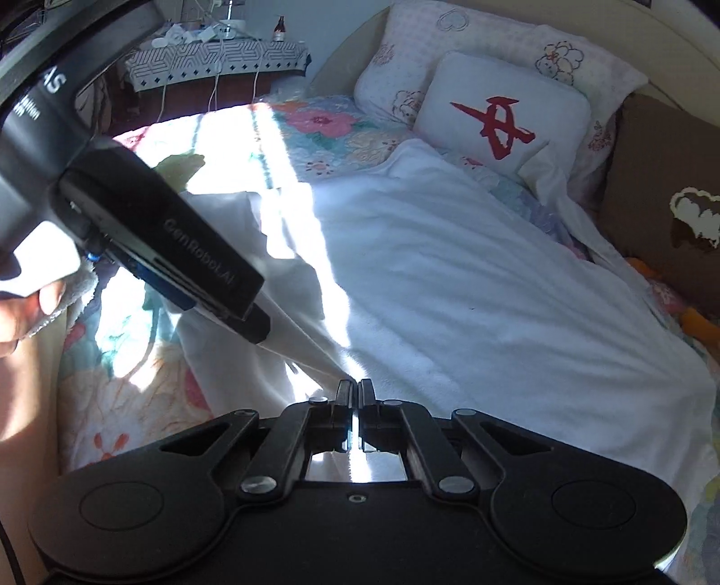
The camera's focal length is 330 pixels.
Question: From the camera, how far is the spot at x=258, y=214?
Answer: about 359mm

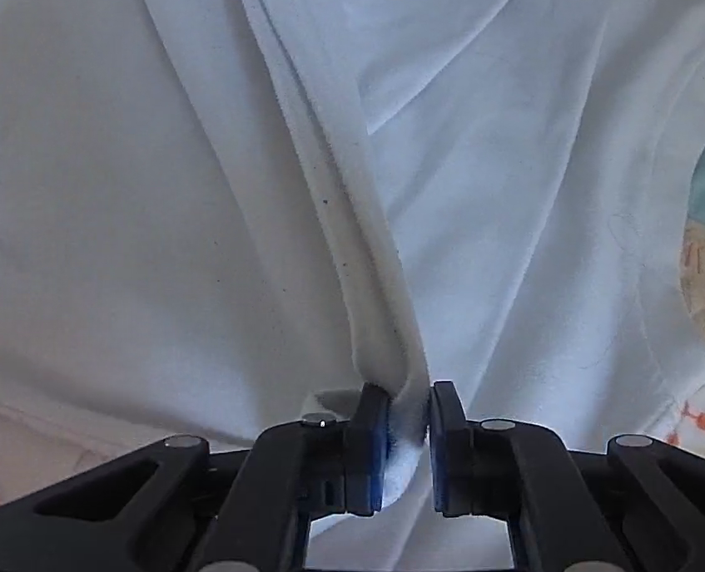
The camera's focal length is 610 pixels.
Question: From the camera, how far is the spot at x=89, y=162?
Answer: about 219mm

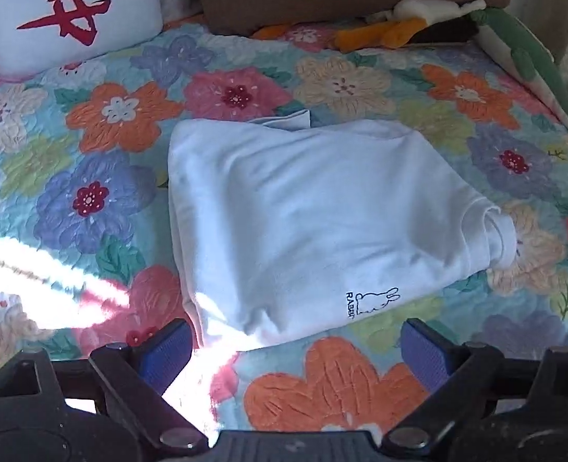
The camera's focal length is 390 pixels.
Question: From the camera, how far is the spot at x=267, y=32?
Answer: about 645mm

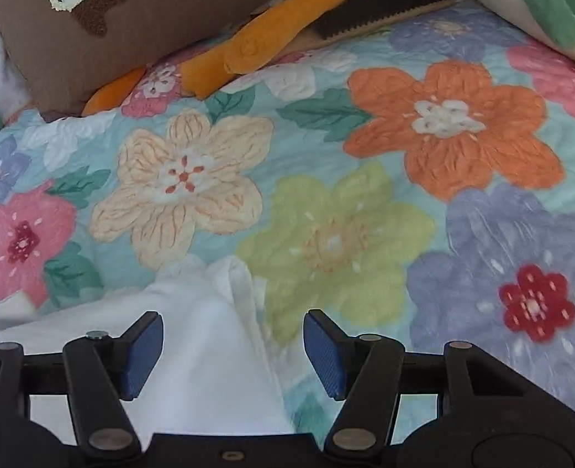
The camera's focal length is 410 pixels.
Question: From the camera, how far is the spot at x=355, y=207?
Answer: about 275mm

